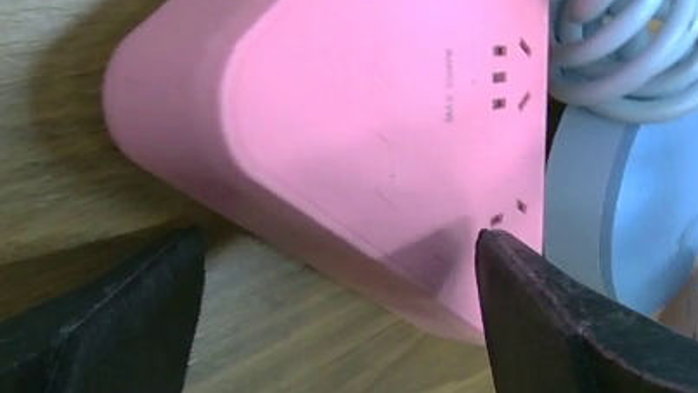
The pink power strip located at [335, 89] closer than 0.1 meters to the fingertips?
Yes

